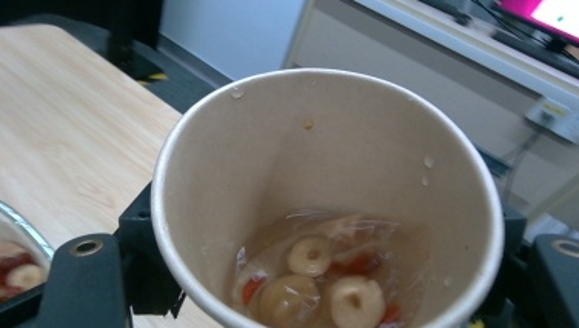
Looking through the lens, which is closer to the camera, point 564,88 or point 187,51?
point 564,88

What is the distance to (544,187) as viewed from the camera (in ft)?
4.031

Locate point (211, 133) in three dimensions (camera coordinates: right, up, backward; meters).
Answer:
(-0.021, 0.008, -0.088)

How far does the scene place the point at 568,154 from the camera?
1144mm

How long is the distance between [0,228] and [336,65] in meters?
1.394

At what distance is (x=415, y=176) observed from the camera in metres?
0.095

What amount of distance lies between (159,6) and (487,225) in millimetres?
1671

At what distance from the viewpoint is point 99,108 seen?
1.526 ft

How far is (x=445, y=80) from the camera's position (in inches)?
48.85

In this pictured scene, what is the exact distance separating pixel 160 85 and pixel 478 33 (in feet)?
4.546

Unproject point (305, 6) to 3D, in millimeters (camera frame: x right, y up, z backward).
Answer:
(66, 657, -1383)

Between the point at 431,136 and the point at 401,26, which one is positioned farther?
the point at 401,26

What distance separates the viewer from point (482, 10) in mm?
1503

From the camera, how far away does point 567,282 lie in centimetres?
5.5

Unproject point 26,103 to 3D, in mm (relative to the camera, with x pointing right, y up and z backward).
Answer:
(-348, 80, -424)

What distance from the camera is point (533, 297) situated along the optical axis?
0.208ft

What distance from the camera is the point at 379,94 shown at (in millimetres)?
95

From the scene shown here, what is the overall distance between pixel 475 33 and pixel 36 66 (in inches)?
51.59

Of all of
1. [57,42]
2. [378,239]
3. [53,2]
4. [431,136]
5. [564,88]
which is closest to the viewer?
[431,136]

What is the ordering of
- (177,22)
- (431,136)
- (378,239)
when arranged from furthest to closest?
(177,22)
(378,239)
(431,136)

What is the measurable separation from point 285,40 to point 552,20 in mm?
1046

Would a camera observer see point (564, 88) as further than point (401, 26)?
No

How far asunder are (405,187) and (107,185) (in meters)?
0.368
